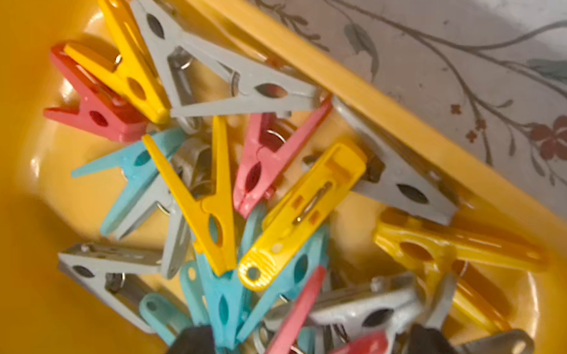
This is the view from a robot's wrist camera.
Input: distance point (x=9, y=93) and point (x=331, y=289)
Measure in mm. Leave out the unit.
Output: 154
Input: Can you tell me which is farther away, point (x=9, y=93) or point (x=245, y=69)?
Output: point (x=9, y=93)
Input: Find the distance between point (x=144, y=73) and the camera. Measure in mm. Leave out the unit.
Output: 170
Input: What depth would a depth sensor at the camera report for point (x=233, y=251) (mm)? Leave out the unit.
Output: 165
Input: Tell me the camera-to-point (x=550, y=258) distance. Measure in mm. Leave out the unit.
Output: 139
